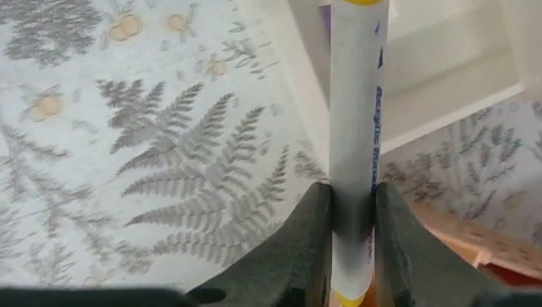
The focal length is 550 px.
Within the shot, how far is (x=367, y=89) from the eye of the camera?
12.0 centimetres

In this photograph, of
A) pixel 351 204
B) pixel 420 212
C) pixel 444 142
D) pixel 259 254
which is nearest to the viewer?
pixel 259 254

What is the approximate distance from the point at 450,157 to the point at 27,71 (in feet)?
0.85

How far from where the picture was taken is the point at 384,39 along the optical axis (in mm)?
116

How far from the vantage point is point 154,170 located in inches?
12.85

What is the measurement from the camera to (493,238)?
0.33m

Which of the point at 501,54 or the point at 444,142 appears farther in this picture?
the point at 444,142

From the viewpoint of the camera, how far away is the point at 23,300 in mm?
37

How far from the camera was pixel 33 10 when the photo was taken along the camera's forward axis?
0.974 ft

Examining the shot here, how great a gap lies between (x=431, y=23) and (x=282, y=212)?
151mm

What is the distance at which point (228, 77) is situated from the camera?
322mm

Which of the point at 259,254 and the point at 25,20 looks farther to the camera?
the point at 25,20

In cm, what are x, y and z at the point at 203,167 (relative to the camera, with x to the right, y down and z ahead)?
(-3.8, 0.8, 33.1)

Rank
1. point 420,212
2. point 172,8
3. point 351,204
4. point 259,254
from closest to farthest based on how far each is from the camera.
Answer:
1. point 259,254
2. point 351,204
3. point 172,8
4. point 420,212

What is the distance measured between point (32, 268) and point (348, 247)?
240mm

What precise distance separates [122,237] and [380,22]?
25.6 centimetres

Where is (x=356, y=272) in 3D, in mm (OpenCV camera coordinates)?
(24, 33, 150)

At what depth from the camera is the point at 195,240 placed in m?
0.34

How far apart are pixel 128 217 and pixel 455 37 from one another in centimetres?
22.6

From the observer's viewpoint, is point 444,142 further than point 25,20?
Yes

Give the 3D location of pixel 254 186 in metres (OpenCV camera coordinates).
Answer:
(-0.008, 0.020, 0.339)

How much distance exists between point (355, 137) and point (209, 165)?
8.34 inches

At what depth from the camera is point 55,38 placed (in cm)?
30.2
